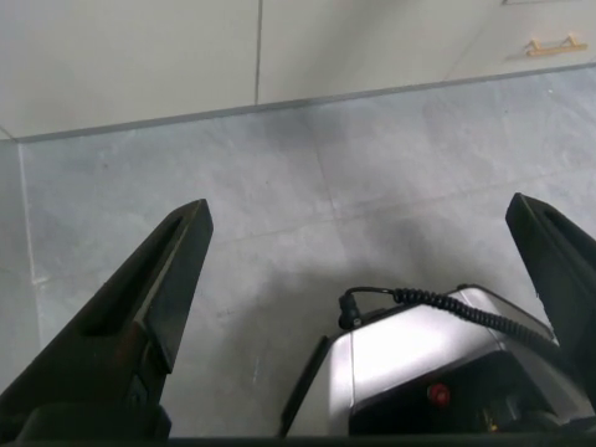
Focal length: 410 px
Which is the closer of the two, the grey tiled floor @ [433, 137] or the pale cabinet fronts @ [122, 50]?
The pale cabinet fronts is in front.
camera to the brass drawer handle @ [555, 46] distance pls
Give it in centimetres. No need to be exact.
The depth is 86cm.
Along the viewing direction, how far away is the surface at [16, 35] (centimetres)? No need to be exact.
About 50cm.
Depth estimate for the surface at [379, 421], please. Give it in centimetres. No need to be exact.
Close to 51cm.
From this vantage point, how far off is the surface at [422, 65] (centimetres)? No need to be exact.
It's roughly 80cm from the lens.
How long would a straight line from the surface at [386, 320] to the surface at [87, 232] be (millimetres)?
581mm or so.
